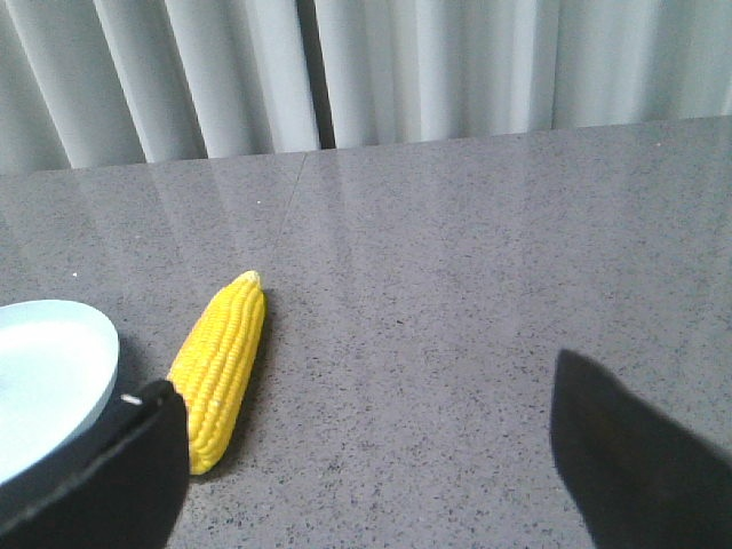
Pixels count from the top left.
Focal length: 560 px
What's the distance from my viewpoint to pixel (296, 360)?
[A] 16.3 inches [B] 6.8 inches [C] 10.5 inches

[A] 16.3 inches

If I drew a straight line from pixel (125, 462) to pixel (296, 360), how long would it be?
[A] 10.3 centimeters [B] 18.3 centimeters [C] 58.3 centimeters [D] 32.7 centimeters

[D] 32.7 centimeters

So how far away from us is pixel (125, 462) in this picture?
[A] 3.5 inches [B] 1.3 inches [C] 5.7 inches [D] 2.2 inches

[A] 3.5 inches

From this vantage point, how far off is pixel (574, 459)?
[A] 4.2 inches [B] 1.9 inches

[A] 4.2 inches

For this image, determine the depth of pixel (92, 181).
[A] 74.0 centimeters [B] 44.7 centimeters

[A] 74.0 centimeters

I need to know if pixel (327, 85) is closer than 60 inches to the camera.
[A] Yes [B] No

[A] Yes

